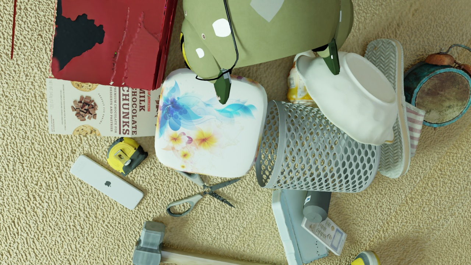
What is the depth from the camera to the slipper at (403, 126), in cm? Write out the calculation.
Edge pixels: (389, 38), (405, 173)
Actual size across the view ≈ 25.6 cm
Apparent size = √((405 - 389)² + (173 - 38)²) = 136 px
Focal length ≈ 340 px
Distance = focal length · actual size / apparent size = 340 · 25.6 / 136 = 64.0 cm
